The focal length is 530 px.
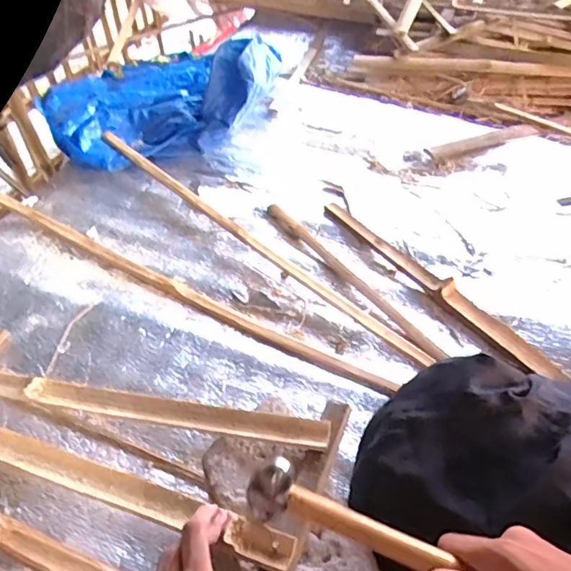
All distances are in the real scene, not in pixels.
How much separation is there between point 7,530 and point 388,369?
0.476 meters

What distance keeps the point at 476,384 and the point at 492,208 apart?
1.720 feet

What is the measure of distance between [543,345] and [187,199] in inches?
24.38

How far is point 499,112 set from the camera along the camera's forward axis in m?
1.206

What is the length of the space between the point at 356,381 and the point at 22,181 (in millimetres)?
1304

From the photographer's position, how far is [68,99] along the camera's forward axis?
3.855 feet

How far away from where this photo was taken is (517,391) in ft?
1.644

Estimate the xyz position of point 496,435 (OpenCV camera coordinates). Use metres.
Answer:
(0.191, 0.136, 0.476)

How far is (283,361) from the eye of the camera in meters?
0.725

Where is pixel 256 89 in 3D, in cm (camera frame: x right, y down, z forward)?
(-5.7, -38.2, 102.5)

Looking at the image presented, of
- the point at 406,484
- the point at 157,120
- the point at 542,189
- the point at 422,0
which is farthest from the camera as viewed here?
the point at 422,0

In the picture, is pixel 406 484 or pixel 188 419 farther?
pixel 188 419

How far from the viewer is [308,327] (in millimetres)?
774

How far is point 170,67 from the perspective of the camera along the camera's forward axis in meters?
1.256

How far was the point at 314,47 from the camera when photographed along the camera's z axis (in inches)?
57.54

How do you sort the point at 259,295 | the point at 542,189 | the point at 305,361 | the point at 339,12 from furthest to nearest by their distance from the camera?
the point at 339,12 > the point at 542,189 > the point at 259,295 > the point at 305,361

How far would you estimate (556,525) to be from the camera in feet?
1.322

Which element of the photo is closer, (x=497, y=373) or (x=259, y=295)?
(x=497, y=373)

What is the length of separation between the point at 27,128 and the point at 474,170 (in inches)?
49.95

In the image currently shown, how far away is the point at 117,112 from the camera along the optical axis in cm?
106.4

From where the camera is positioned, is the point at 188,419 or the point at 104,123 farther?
the point at 104,123

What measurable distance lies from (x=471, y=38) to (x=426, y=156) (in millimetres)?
422

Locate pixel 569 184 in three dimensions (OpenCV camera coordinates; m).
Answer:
(0.523, -0.185, 0.968)
